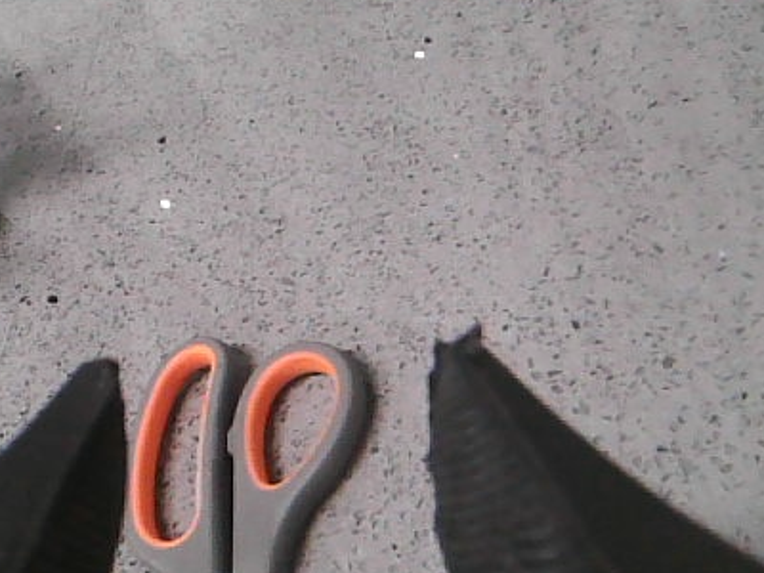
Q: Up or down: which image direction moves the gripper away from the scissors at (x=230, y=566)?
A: up
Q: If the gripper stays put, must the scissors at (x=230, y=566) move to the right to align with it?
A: yes
